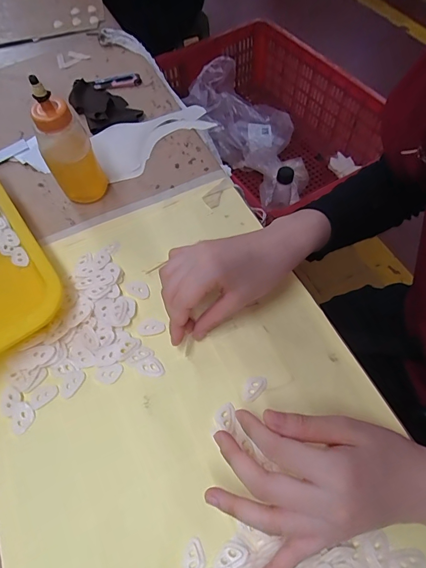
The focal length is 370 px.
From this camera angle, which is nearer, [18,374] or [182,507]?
[182,507]

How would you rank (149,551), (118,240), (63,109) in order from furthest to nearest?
(118,240) > (63,109) > (149,551)

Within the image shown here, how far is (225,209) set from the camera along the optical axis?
0.420 m

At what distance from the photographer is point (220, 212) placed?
16.47 inches

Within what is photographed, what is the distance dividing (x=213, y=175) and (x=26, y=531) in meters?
0.385

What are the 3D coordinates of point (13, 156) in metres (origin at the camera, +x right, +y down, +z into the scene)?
(-0.251, -0.161, 0.465)

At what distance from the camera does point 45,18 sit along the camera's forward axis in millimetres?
690

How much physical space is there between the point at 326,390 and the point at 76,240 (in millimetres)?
296

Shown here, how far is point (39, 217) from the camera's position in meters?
0.418

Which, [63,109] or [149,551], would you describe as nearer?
[149,551]

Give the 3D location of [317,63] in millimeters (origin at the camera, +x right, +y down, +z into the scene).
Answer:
(258, -545, 915)

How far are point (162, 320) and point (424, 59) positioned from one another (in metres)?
0.349

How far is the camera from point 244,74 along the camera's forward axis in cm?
108.3

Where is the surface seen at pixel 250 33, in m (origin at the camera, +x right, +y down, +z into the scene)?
(0.102, -0.684, 1.009)

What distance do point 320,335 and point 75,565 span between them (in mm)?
263

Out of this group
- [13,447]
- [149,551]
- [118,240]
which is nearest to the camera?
[149,551]

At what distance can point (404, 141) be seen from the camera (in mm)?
363

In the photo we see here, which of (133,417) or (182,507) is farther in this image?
(133,417)

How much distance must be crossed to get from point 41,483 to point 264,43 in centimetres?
113.1

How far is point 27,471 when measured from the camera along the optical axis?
296mm

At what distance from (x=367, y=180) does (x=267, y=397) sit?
29.2 cm

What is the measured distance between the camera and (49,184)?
44.9 cm

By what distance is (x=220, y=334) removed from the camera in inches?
13.71
